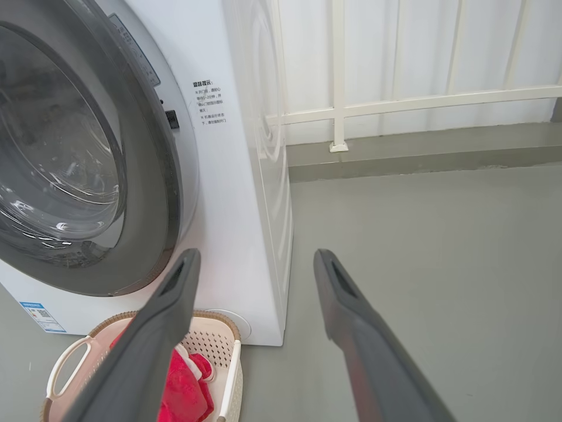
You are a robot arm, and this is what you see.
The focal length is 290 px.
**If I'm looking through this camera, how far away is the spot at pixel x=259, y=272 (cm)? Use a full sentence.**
The range from the camera to the spot at pixel x=259, y=272 is 45.8 cm.

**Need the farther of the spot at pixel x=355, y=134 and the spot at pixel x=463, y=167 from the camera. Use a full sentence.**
From the camera's viewpoint, the farther of the spot at pixel x=355, y=134 and the spot at pixel x=463, y=167 is the spot at pixel x=355, y=134.

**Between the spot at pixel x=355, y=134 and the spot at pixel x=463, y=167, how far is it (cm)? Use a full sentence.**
The real-world distance between the spot at pixel x=463, y=167 and the spot at pixel x=355, y=134 is approximately 42.8 cm.

